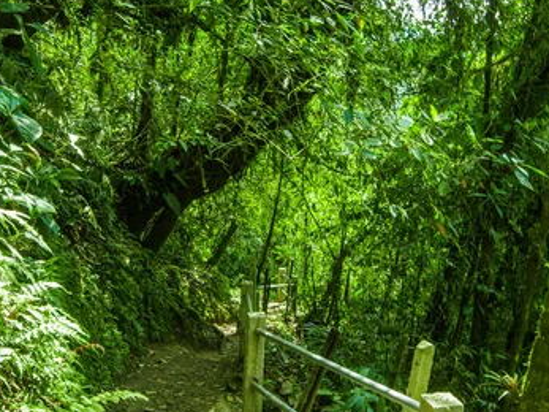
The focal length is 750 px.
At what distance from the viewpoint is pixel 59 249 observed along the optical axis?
21.6ft

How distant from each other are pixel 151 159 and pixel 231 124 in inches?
71.4

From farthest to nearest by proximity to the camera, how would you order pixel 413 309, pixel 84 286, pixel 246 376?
1. pixel 413 309
2. pixel 84 286
3. pixel 246 376

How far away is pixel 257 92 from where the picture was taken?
7.58 meters

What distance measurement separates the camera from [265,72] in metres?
6.77

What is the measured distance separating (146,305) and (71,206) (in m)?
2.04

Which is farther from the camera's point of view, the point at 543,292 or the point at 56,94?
the point at 543,292

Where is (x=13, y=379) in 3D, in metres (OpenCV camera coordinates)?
(-1.10, 0.73, 3.18)

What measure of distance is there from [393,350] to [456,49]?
11.6 ft

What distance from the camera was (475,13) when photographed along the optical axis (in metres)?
7.62

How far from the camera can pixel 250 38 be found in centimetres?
633

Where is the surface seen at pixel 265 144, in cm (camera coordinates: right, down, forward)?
(-11, -68, 837)

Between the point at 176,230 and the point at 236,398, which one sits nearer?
the point at 236,398

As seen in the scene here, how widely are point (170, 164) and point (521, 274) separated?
4.19 metres

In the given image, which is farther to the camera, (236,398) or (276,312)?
(276,312)

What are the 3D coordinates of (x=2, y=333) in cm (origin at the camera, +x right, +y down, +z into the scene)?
(-120, 56, 332)

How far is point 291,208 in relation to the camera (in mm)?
12016

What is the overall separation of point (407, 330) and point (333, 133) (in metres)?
2.80

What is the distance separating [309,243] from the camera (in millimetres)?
11891

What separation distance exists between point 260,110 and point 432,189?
6.10ft

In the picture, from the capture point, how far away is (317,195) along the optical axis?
1135cm

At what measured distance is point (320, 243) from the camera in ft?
40.7

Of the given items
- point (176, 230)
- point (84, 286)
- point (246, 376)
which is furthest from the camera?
point (176, 230)
